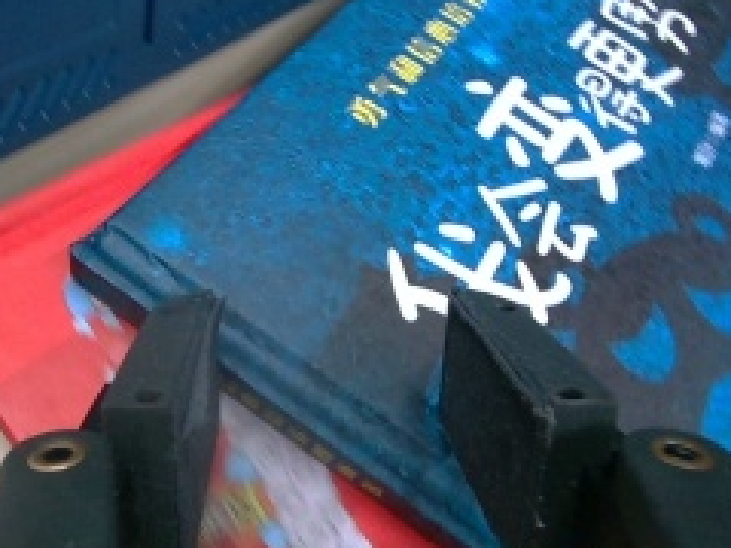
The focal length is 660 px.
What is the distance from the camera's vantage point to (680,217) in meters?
0.145

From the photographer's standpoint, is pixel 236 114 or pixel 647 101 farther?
pixel 647 101

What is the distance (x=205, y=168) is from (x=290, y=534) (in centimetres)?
6.1

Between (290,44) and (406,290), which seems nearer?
(406,290)

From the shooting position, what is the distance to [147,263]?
0.312 ft

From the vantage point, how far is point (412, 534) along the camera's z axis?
3.70 inches

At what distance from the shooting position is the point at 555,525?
7.2cm

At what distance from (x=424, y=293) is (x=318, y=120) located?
0.042 m

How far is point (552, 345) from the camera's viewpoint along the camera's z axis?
8.2cm

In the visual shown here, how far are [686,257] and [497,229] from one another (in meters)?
0.040

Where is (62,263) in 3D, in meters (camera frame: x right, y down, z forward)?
(-0.052, -0.002, 0.108)

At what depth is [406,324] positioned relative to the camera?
10.2 centimetres

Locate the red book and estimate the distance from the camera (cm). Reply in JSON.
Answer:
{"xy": [19, 336], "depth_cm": 10.2}

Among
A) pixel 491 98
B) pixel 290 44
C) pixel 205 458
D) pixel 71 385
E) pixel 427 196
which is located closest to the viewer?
pixel 205 458

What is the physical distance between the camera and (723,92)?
0.186m

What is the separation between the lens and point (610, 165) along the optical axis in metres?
0.154

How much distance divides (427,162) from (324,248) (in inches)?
1.34

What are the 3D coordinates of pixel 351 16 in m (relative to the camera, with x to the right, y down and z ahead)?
(-0.004, -0.059, 0.155)
